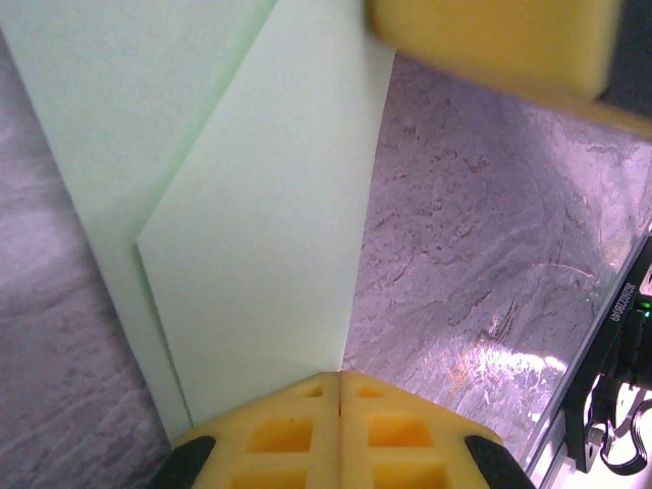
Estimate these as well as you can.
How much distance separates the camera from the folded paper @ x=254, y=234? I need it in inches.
2.9 in

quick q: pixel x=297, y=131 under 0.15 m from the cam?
yes

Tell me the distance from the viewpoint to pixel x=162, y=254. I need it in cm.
6.3 cm

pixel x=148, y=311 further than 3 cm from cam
yes

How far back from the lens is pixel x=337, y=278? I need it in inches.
3.6 in

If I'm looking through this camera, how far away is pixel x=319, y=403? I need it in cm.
7.4 cm

